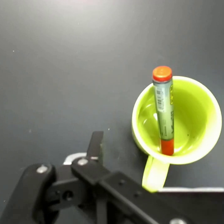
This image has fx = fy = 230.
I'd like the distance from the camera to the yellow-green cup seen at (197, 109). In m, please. Roughly 0.252 m.
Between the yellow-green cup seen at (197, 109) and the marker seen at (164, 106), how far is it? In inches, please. Close to 2.1 in.
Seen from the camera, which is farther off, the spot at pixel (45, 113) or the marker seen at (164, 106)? That would be the spot at pixel (45, 113).
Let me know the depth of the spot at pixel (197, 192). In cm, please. 9.4 cm, roughly.
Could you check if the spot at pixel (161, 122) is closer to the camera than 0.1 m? No.
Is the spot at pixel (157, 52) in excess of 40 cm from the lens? No.
